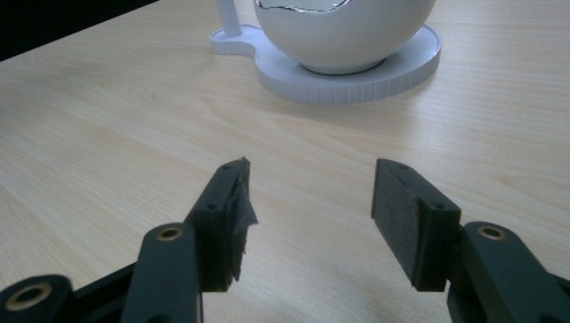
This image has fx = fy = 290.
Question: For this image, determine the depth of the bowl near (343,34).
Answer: ~185 millimeters

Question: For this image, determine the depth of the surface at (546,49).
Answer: ~238 millimeters

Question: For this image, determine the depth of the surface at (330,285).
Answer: ~125 millimeters

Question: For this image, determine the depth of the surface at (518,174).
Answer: ~152 millimeters

